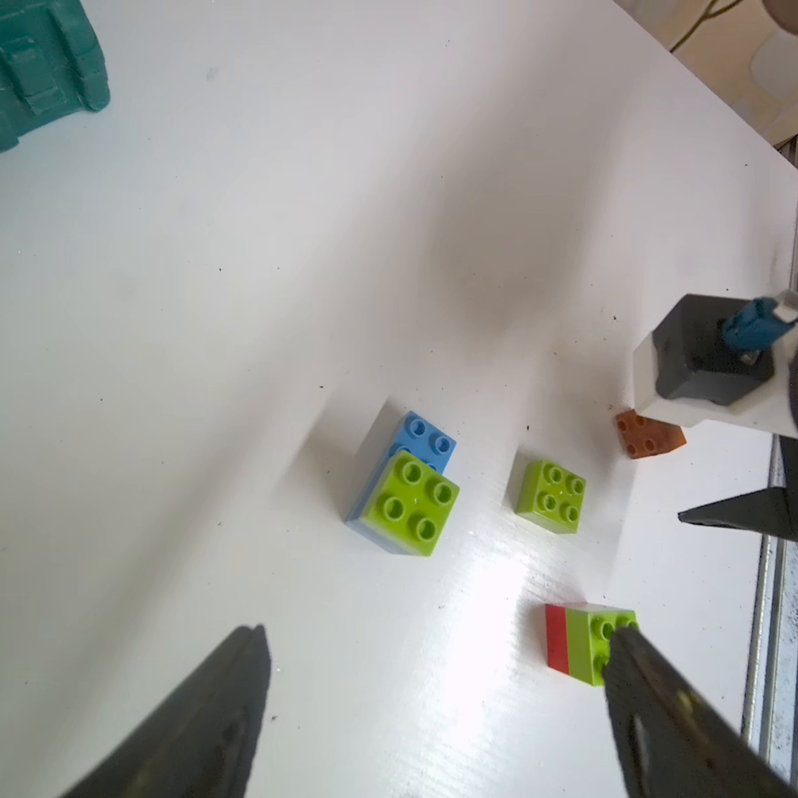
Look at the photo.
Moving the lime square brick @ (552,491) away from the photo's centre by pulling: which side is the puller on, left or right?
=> right
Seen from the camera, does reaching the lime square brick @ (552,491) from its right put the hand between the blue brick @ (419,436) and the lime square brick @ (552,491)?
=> no
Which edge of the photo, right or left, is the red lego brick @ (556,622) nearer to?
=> right
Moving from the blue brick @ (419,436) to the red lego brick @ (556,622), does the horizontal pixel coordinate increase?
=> yes
